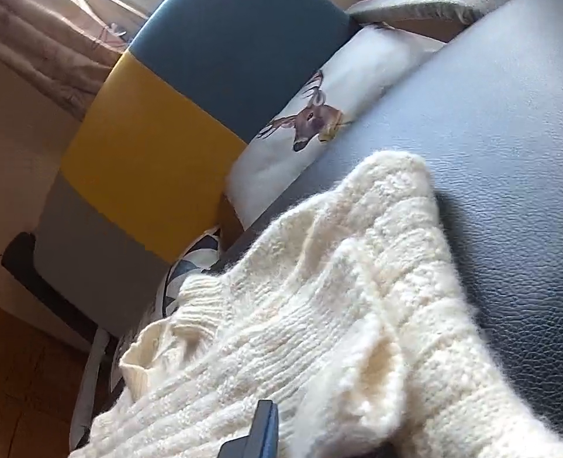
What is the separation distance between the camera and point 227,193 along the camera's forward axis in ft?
2.592

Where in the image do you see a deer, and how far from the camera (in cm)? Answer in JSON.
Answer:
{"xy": [314, 121], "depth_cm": 60.7}

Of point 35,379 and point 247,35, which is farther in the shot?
point 35,379

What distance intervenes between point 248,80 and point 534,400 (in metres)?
0.806

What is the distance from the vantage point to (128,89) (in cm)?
79.1

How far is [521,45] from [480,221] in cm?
15.1

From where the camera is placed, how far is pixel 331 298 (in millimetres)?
137

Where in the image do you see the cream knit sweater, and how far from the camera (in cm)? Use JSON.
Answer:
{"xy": [337, 314], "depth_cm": 12.9}

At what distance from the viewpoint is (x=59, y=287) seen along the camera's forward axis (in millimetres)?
1051

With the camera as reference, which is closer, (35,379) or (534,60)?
(534,60)

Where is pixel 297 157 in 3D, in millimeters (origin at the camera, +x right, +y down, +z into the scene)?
(26, -122, 609)

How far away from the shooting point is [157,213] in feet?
2.967

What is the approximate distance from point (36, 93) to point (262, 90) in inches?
31.36

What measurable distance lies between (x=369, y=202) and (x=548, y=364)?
0.095 m

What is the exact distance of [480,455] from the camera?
6.2cm

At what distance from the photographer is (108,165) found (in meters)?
0.862

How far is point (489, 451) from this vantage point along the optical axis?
0.201 ft

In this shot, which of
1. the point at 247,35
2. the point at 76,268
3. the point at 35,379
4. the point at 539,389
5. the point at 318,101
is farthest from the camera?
the point at 35,379

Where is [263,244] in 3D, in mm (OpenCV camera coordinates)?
(-11, 10, 226)
